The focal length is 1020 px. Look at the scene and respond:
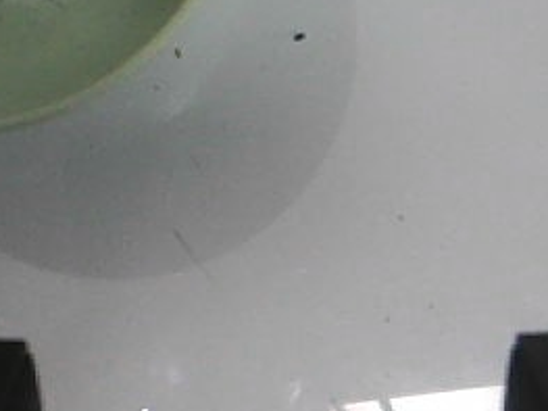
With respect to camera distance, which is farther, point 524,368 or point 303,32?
point 303,32

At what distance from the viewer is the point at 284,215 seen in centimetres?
29.2

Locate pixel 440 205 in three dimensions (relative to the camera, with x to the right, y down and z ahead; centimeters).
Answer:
(4.7, 0.0, 29.4)

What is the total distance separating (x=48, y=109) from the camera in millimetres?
232

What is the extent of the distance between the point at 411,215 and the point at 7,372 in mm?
201

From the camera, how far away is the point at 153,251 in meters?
0.290

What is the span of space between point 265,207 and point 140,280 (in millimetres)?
41

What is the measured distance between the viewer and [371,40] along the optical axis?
0.294m

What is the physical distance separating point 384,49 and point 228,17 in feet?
0.151

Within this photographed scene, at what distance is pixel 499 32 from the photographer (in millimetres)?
296

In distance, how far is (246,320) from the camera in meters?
0.291

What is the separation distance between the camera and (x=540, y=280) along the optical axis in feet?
0.966

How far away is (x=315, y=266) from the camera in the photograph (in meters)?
0.292

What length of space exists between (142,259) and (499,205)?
0.336 ft

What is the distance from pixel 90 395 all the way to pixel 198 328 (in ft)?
0.115

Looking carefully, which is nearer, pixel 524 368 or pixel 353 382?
pixel 524 368

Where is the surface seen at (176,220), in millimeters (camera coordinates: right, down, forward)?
(-28, 4, 291)

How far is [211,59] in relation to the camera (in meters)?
0.292

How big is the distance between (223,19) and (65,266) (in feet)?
0.273

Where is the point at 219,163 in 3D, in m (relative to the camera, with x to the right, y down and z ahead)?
(-0.015, -0.012, 0.292)
